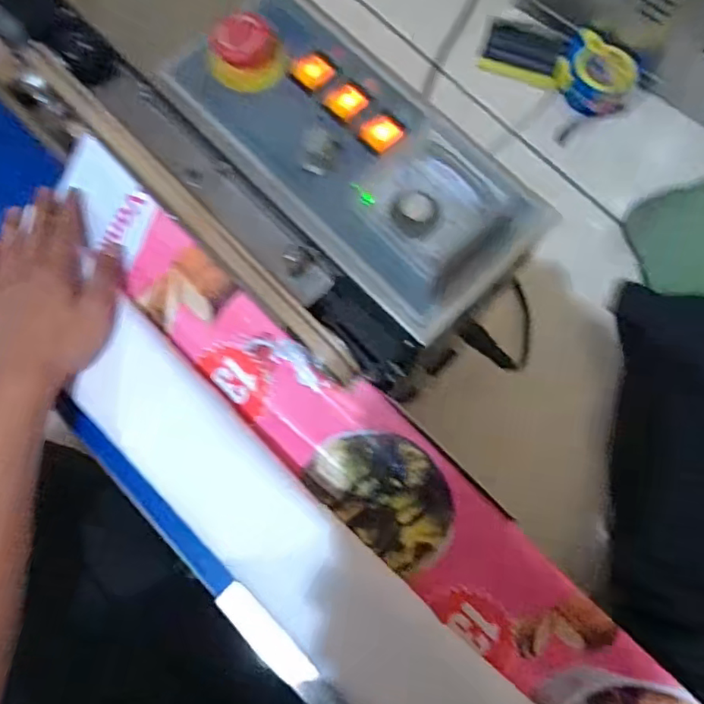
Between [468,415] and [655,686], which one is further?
[468,415]

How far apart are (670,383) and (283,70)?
1.404ft

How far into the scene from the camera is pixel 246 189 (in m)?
0.388

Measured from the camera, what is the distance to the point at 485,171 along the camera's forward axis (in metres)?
0.368

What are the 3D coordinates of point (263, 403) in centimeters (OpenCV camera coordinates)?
(-6.7, 3.9, 43.7)

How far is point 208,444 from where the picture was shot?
42.6cm

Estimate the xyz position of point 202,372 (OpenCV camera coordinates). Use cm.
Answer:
(-11.6, 1.6, 44.6)

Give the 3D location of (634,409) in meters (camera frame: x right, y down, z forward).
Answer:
(0.276, 0.056, 0.561)

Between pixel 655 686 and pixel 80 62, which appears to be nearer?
pixel 655 686

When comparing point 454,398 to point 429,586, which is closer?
point 429,586

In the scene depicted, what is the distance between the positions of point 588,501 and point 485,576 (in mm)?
241

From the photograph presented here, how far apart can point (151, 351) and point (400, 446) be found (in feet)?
0.660

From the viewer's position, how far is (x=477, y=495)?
0.392 meters

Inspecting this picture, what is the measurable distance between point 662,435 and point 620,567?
12.9cm

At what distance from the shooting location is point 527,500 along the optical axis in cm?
62.0

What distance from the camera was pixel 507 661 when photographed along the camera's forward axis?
0.403 meters

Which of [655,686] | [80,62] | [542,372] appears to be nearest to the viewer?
[655,686]

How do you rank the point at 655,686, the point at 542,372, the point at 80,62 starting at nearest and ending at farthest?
the point at 655,686
the point at 80,62
the point at 542,372

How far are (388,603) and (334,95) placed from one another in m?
0.345

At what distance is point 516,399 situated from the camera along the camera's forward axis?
25.65 inches

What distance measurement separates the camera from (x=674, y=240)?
0.615m

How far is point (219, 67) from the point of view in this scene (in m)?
0.385

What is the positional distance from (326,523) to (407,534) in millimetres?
59
